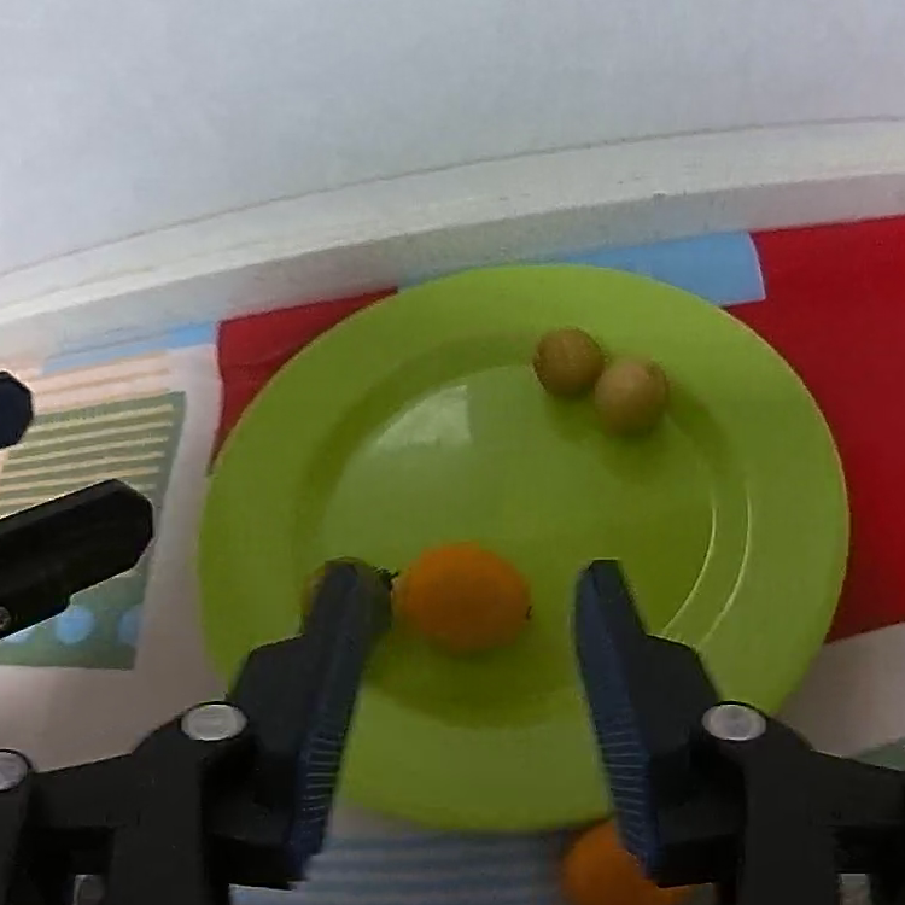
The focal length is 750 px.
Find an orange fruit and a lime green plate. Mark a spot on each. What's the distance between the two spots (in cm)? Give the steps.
Orange fruit: pixel (456, 595), depth ≈ 20.6 cm
Lime green plate: pixel (409, 431), depth ≈ 28.2 cm
Difference in the image plane ≈ 4.6 cm
Depth difference = 28.2 − 20.6 = 7.6 cm
Straight-line distance = √(difference in the image plane² + depth difference²) = √(4.6² + 7.6²) = 8.9 cm
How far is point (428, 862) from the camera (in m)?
0.18
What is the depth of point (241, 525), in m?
0.25
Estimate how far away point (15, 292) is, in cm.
33.2
